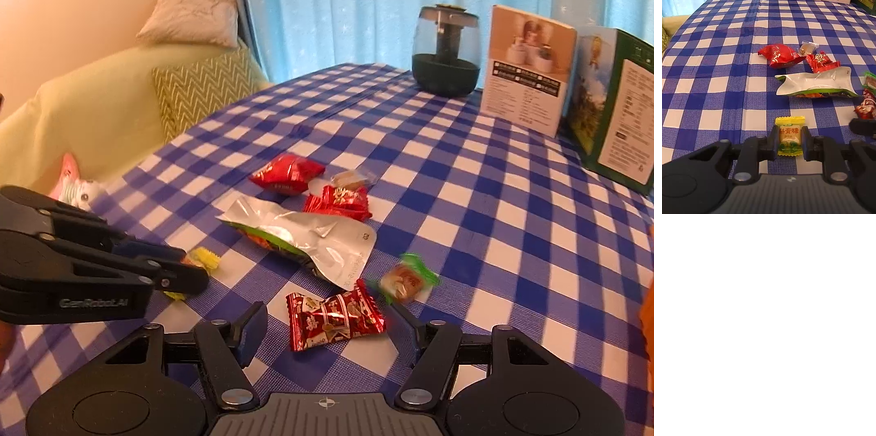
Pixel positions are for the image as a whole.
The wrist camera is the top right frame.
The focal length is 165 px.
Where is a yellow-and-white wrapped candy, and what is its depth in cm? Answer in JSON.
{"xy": [790, 136], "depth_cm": 13.4}
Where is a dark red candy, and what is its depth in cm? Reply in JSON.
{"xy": [866, 105], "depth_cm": 18.9}
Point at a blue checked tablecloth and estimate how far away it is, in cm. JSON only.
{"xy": [707, 60], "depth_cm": 24.1}
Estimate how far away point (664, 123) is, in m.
0.16
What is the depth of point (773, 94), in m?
0.21
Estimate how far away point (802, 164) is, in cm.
15.2
